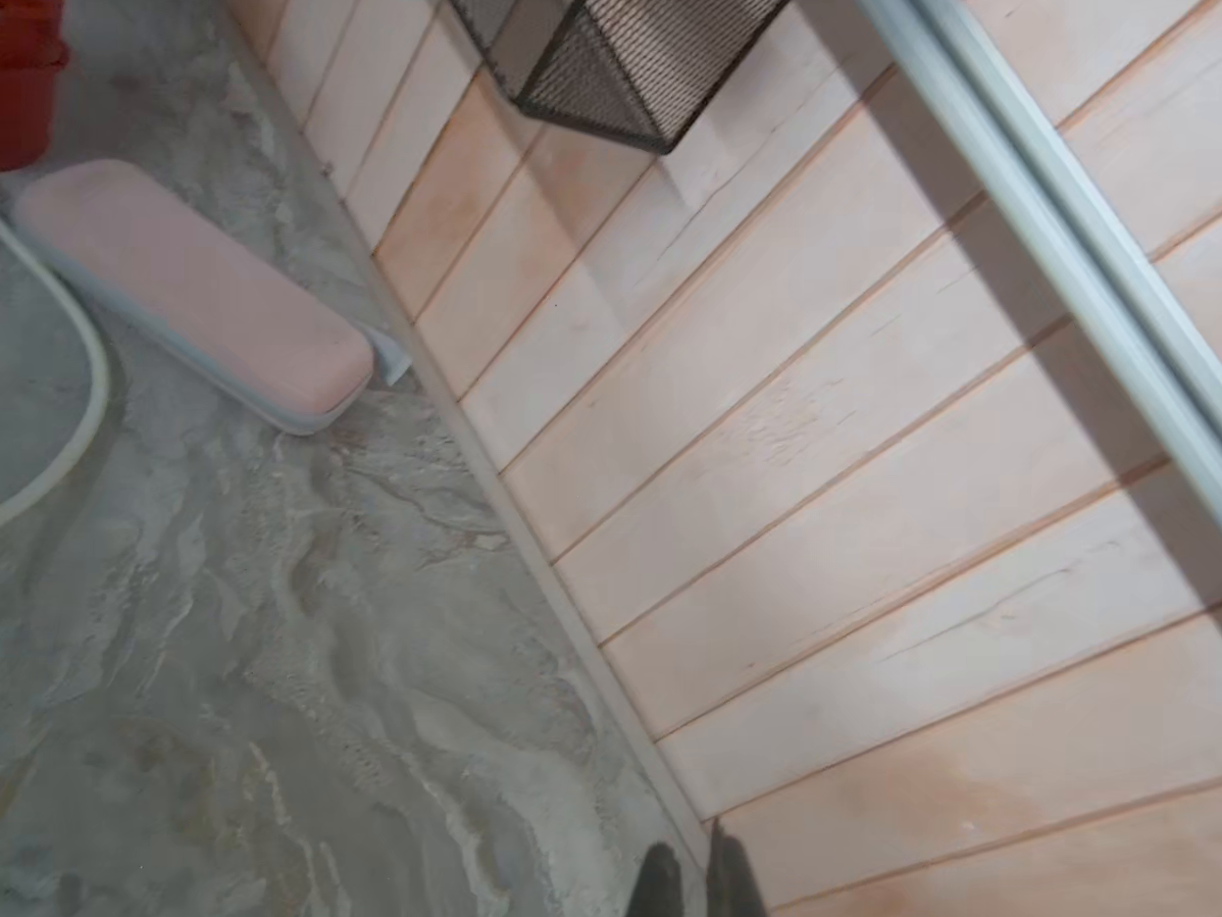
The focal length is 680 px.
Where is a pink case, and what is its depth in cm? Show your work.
Position in the image: (116, 234)
Edge pixels: (157, 338), (230, 238)
Size in the image = sqrt((230 - 157)^2 + (338 - 238)^2) = 124 px
Actual size ≈ 6.8 cm
Distance = focal length * actual size / size in the image = 680 * 6.8 / 124 = 37.3 cm
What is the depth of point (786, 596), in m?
0.43
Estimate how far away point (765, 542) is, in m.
0.43
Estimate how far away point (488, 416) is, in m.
0.53
